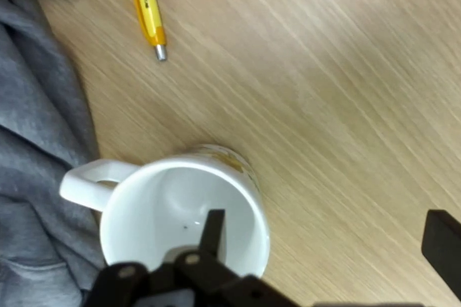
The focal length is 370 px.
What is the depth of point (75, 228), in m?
0.271
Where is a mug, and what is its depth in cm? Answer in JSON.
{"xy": [154, 208], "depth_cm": 26.0}
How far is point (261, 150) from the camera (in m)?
0.280
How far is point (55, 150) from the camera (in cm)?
24.3
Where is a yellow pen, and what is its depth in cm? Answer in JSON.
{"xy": [150, 19], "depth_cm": 24.7}
